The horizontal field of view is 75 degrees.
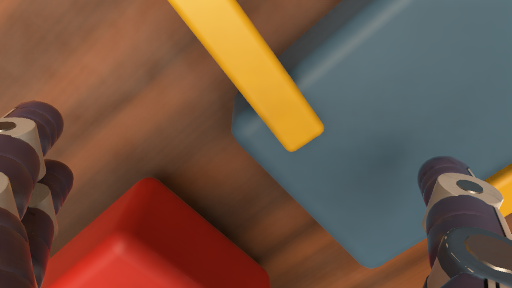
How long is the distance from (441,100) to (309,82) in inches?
2.47

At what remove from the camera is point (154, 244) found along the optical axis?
0.596 ft

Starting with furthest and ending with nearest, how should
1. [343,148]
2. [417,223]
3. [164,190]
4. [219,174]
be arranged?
[219,174], [164,190], [417,223], [343,148]

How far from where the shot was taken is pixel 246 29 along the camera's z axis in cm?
13.7

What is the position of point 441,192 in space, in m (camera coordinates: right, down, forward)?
(0.058, 0.015, 0.106)

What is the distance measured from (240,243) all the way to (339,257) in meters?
0.084

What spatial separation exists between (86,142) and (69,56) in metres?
0.058

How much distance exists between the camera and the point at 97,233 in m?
0.195

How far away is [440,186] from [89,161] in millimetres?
217

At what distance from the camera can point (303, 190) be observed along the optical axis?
175 mm

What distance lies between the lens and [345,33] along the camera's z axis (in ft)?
0.478

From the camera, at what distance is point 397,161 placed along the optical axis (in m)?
0.169

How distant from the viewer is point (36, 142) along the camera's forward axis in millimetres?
98

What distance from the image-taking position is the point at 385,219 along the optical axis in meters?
0.184

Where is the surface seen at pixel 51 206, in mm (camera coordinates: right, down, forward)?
(-66, 20, 108)

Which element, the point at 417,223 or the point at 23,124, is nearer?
the point at 23,124

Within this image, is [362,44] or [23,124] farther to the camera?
[362,44]

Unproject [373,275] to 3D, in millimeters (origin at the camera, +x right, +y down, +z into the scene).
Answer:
(102, 114, 291)

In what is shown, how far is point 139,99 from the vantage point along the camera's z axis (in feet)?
0.714

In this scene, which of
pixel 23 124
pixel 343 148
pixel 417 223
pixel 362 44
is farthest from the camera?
pixel 417 223

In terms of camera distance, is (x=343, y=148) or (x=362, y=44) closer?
(x=362, y=44)

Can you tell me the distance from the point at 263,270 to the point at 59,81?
19.3cm

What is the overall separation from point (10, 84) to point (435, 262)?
0.245 metres
